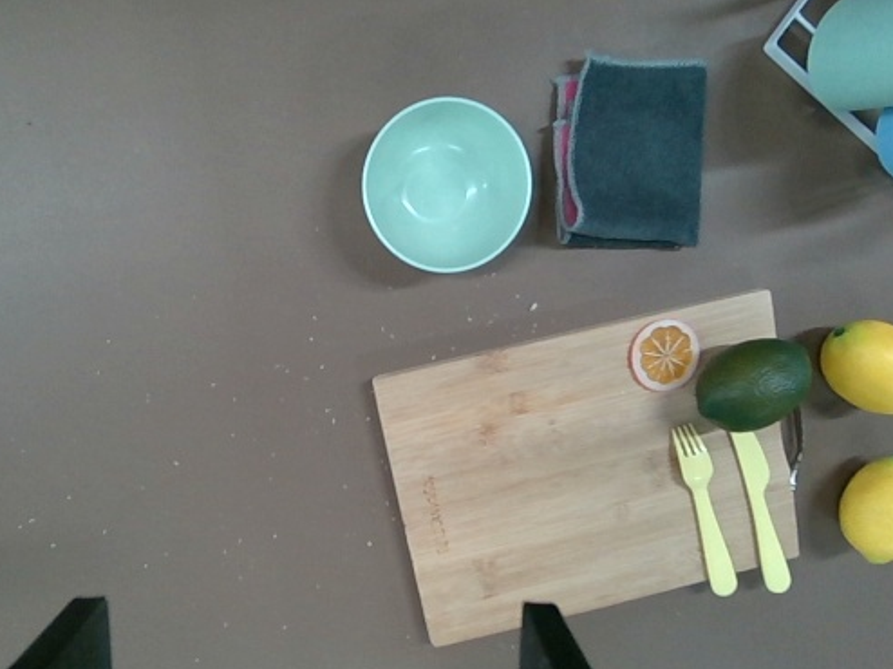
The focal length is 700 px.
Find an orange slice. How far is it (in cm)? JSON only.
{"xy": [666, 348], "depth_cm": 55.7}
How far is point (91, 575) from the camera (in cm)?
57.6
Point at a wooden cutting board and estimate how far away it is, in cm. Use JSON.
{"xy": [541, 492], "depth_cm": 57.3}
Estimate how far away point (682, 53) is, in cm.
53.7
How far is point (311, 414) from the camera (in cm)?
56.5
